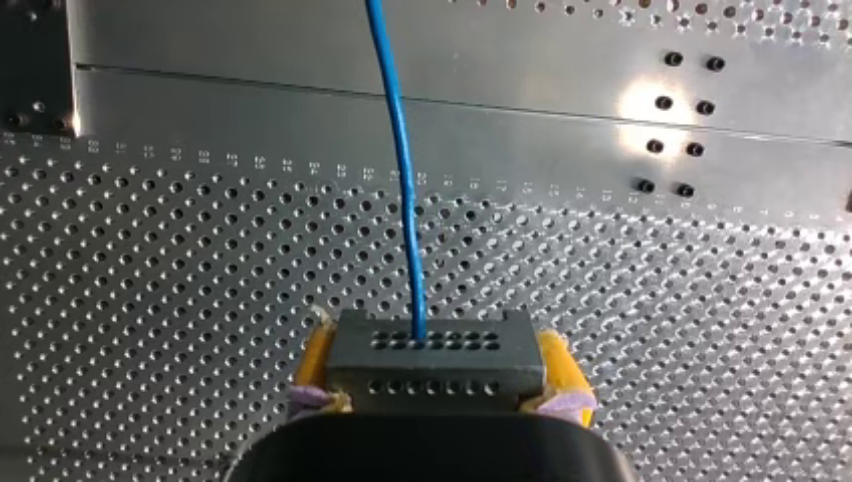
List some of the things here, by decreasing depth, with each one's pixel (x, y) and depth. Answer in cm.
1. black screw: [17, 121]; 43.1 cm
2. black screw: [61, 123]; 43.0 cm
3. black metal plate: [37, 91]; 42.4 cm

